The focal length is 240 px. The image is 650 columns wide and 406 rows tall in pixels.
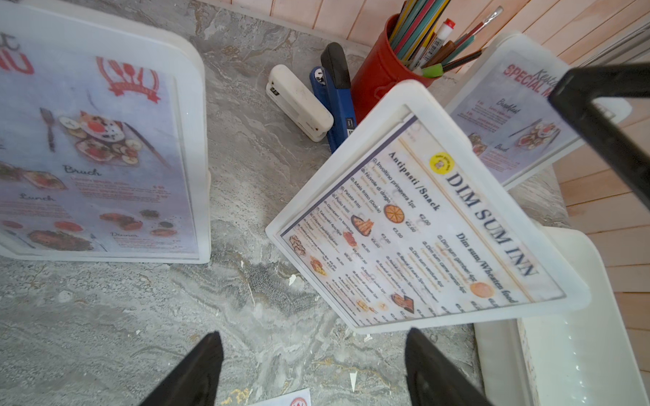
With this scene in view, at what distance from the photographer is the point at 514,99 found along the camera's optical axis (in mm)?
239

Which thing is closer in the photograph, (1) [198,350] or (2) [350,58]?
(1) [198,350]

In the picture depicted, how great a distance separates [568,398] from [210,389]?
1.894ft

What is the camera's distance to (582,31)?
50.0cm

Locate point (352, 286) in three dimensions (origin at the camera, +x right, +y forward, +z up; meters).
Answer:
(0.027, 0.255, -0.081)

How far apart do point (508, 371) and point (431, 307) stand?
0.661ft

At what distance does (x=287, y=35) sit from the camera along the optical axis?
1.258 feet

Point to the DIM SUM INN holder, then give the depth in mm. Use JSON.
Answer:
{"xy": [422, 243], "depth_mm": 182}

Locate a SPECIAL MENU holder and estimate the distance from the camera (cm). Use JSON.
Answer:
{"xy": [84, 149], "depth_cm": 12.1}

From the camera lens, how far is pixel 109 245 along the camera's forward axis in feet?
0.663

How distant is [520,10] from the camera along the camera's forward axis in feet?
1.459

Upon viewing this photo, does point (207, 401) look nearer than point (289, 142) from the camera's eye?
Yes

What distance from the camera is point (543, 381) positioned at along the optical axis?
1.288 ft

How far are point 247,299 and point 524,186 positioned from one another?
0.561m

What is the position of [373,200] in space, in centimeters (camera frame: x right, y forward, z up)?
(3.6, 18.5, 0.2)

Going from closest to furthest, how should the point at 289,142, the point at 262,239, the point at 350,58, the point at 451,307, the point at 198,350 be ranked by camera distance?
the point at 198,350 → the point at 451,307 → the point at 262,239 → the point at 289,142 → the point at 350,58

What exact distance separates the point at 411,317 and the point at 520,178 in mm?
227

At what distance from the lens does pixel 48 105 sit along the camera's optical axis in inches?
4.02

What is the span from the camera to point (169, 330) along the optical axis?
0.234 meters
